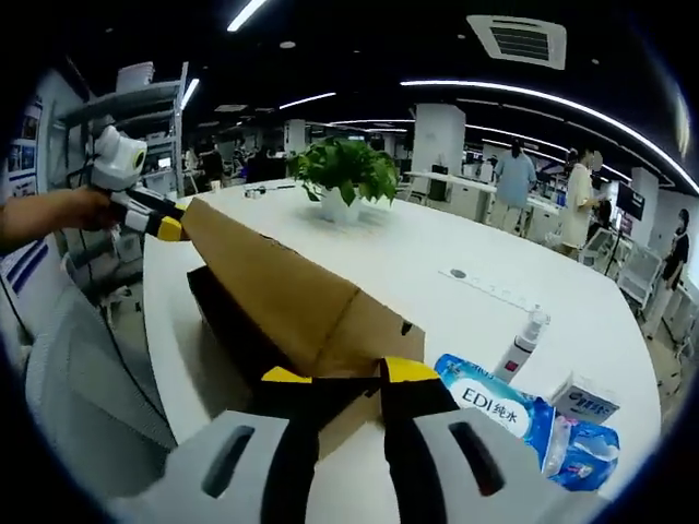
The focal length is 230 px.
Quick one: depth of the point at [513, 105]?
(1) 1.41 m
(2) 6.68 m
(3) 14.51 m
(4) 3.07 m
4
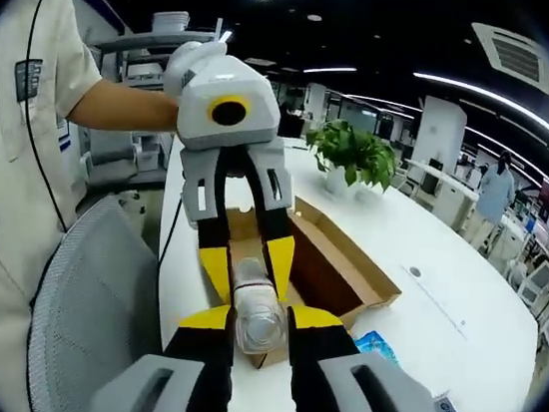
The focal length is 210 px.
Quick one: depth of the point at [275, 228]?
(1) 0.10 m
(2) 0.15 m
2
